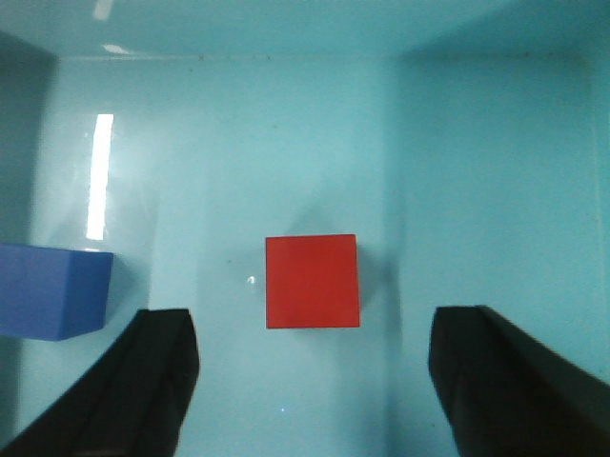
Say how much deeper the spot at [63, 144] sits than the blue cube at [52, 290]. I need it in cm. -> The gap is 4.4 centimeters.
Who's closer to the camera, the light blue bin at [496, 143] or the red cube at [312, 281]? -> The red cube.
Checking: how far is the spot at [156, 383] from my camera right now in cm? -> 8.8 centimeters, roughly.
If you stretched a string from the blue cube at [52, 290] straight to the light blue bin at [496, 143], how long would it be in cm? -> Estimated: 19.9 centimeters.
